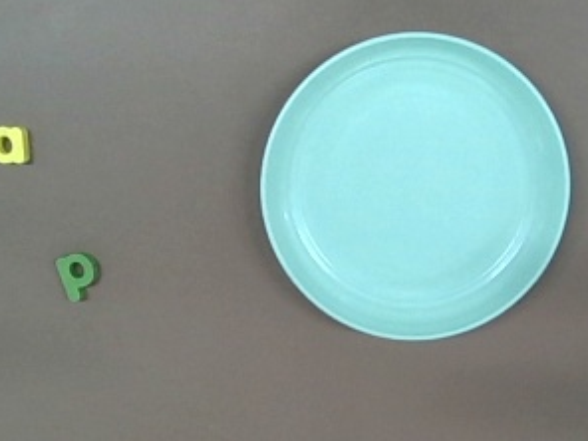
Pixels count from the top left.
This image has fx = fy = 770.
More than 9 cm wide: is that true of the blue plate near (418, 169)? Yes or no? yes
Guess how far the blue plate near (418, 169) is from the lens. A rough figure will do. 51 cm
